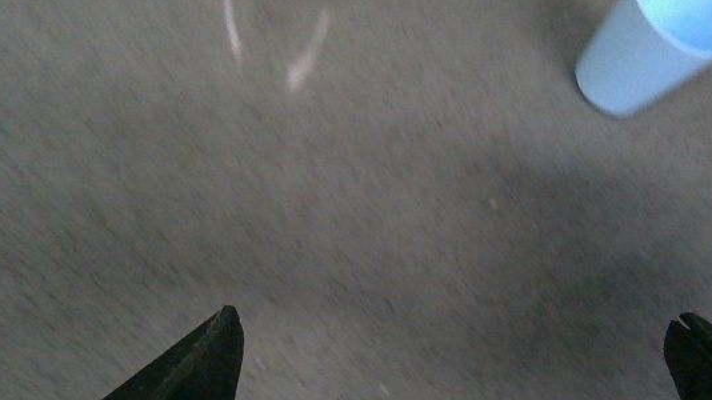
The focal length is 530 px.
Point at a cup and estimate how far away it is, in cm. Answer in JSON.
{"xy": [647, 36], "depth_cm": 32.6}
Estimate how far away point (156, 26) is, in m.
0.32
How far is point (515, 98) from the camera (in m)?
0.38
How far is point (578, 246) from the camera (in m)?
0.34
